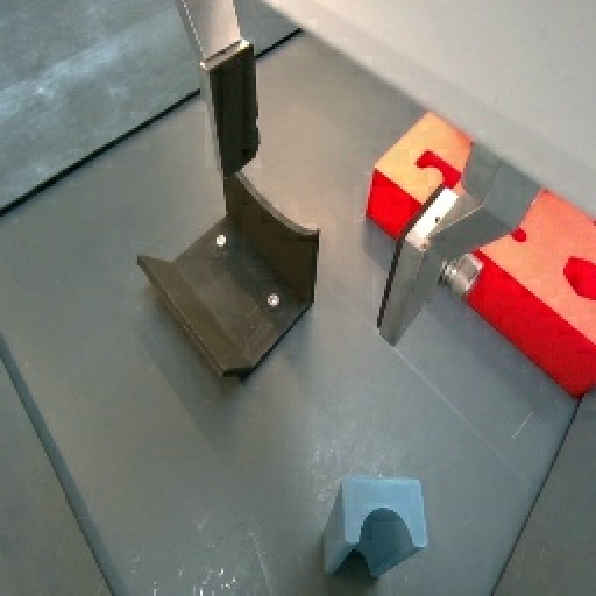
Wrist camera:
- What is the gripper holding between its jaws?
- Nothing
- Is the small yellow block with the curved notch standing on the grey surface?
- The small block with the curved notch is on the grey surface, but it is blue, not yellow.
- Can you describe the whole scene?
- Two gripper fingers reach over a scuffed grey surface. Below them is a black cradle-like piece with two screws, with a red block with cut-out shapes to the right. A small blue block with a curved notch stands near the bottom of the view.
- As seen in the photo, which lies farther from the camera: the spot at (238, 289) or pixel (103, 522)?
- the spot at (238, 289)
